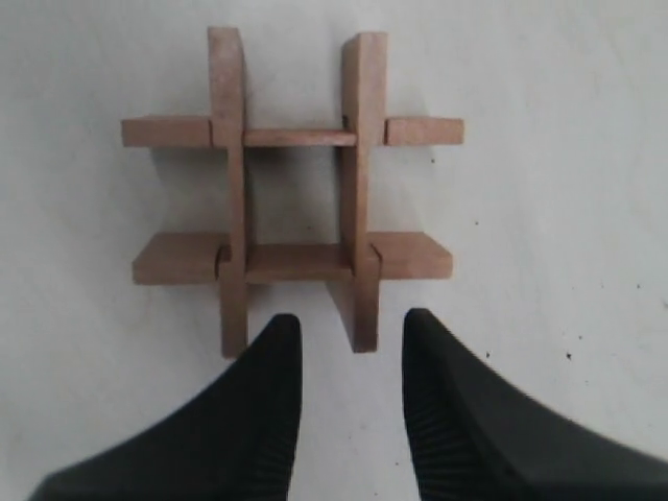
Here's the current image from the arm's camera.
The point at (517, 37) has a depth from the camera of 14.2 cm.
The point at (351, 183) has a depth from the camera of 12.7 cm.
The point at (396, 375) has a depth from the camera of 16.1 cm.
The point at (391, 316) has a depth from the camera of 15.6 cm.
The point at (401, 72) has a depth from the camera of 14.0 cm.
